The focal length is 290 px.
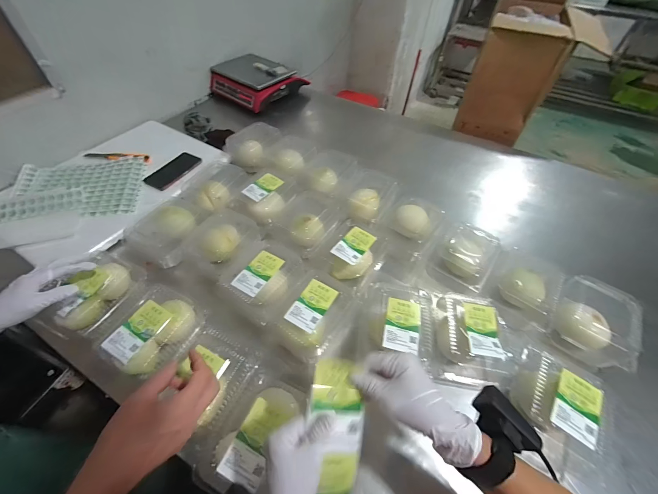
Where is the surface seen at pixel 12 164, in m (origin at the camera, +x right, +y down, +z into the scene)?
(-0.860, -0.223, 0.777)

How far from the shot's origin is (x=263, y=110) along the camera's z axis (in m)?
1.177

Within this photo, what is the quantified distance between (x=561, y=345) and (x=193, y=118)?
127.4 cm

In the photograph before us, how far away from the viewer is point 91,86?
0.869m

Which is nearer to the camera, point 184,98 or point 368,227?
point 368,227

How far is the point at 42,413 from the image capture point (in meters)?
1.048

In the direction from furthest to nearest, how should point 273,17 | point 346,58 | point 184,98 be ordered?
point 346,58, point 273,17, point 184,98

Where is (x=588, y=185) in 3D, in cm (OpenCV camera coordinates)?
(87.3, -20.5, 96.0)

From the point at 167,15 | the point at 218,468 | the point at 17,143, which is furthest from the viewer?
the point at 167,15

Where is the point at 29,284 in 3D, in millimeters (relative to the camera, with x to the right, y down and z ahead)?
(-476, 60, 455)

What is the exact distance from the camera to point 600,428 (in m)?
0.436

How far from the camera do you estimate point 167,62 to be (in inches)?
41.10

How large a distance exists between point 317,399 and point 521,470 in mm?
230

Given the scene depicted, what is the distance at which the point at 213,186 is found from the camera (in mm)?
771

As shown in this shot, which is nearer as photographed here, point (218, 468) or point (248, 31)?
point (218, 468)

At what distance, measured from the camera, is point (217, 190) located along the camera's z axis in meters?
0.771

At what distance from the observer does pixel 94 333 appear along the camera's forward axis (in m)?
0.556

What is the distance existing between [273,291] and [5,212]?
0.736 metres

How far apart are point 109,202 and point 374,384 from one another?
2.738 ft

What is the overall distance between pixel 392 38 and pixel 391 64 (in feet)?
0.517

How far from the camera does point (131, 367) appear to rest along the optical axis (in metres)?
0.475

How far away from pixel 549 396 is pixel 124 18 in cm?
143.1

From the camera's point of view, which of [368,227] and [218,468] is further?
[368,227]
